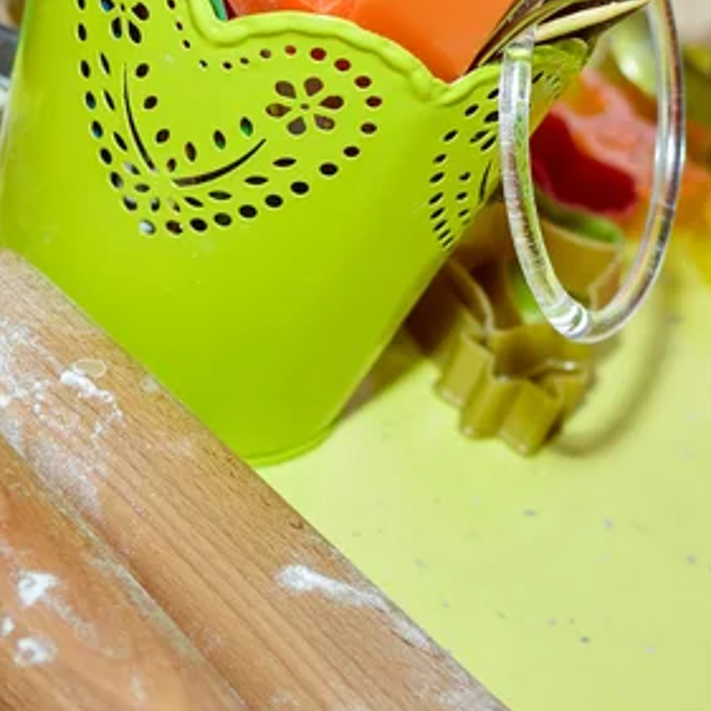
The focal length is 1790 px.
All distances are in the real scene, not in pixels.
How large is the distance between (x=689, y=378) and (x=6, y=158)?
24 centimetres

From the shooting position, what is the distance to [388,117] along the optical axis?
416 mm

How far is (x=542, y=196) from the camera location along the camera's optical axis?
1.87 feet

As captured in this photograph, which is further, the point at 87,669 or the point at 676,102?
the point at 676,102

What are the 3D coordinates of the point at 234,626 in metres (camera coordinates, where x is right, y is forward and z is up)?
(-0.03, 0.41, -0.06)

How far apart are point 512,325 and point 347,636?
6.6 inches

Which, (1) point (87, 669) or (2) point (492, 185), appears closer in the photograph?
(1) point (87, 669)

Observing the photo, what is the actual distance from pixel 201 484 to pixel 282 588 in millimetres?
33

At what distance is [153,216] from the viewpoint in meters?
0.45

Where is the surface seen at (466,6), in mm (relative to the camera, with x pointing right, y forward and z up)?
(25, 406, 79)

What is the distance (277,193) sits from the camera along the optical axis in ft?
1.43

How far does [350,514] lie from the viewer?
51 cm

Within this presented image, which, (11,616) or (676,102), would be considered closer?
(11,616)

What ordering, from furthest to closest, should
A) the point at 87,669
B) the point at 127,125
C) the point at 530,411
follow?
the point at 530,411 > the point at 127,125 > the point at 87,669

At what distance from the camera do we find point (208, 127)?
1.41 feet

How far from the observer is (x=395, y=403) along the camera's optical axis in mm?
545

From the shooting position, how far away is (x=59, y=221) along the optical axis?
0.48 m

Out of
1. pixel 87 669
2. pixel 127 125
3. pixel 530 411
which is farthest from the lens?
pixel 530 411

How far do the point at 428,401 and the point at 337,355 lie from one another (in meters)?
0.08

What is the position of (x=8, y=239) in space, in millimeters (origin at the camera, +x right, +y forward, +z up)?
(-96, 500, 32)

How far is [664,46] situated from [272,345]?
0.42ft

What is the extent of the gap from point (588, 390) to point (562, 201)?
0.24 ft

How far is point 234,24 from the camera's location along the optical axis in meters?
0.41
